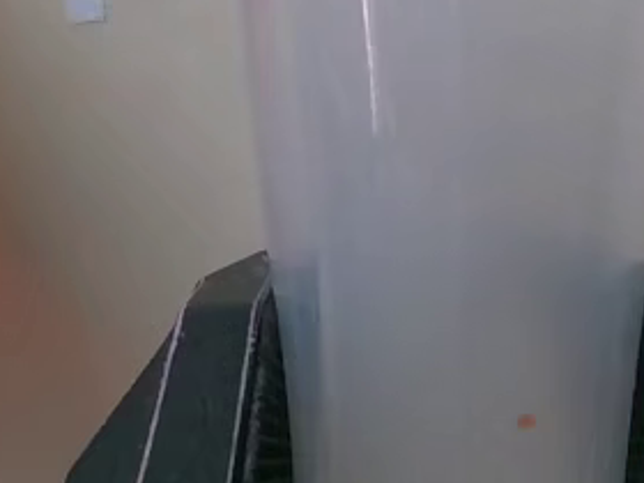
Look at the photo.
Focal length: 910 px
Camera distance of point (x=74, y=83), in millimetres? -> About 128 mm.
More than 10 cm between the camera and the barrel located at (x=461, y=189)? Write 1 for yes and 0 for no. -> 0
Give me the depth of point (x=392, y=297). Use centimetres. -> The camera is 7.1 cm from point (x=392, y=297).
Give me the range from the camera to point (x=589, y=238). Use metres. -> The depth is 0.070 m.
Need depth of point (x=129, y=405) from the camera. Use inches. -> Maybe 2.7 in.
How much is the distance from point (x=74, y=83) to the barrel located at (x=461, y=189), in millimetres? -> About 79 mm.
